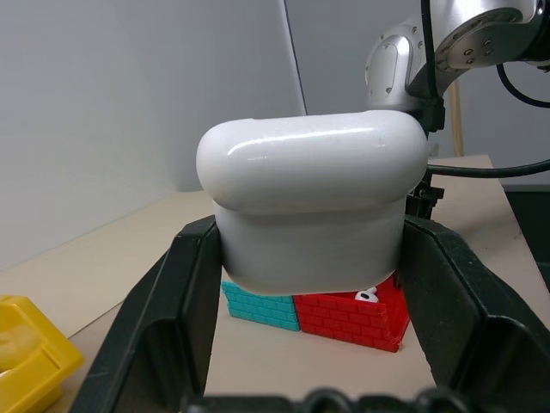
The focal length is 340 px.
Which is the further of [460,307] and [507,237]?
[507,237]

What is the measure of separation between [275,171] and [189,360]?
4.1 centimetres

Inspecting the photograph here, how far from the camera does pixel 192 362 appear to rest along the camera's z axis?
0.065 metres

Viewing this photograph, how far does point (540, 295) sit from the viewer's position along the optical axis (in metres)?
0.226

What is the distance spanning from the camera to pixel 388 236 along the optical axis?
0.085m

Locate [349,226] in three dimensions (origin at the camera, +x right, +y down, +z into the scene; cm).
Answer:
(1.8, 0.4, 8.3)

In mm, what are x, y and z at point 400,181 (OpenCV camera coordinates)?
(27, -6, 72)

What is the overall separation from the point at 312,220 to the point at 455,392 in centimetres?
4.6

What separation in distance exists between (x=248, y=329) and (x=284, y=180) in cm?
22.1

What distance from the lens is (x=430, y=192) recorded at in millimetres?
264

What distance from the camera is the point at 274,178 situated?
0.235 ft

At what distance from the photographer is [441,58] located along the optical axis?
24.7cm

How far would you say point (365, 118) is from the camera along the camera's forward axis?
0.075m

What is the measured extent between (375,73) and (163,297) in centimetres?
27.7

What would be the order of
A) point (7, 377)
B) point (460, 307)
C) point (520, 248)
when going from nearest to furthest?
point (460, 307), point (7, 377), point (520, 248)

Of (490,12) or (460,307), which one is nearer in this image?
(460,307)

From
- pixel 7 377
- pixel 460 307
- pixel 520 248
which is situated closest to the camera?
pixel 460 307

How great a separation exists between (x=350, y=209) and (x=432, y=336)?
3.3 centimetres

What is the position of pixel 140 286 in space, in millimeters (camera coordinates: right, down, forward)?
(-27, 15, 68)

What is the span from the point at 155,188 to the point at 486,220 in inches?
29.72

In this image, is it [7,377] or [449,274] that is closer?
[449,274]

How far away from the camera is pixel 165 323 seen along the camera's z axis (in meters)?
0.060

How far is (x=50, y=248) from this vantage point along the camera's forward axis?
656 millimetres
